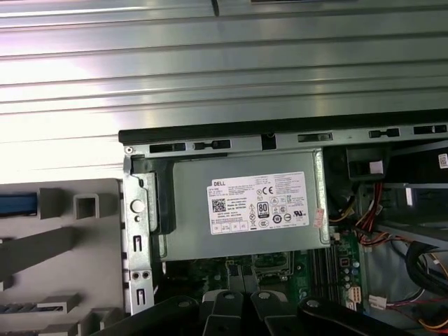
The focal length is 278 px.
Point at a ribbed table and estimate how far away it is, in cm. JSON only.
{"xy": [211, 77], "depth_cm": 38.1}
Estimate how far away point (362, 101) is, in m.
0.385
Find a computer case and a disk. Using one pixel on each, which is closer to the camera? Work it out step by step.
Computer case: at (280, 135), depth ≈ 20.9 cm
Disk: at (15, 204), depth ≈ 29.5 cm
Comparison: 20.9 < 29.5
Closer: computer case
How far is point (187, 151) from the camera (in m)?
0.207
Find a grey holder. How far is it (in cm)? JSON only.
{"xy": [77, 241], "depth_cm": 36.1}
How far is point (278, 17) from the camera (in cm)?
38.7
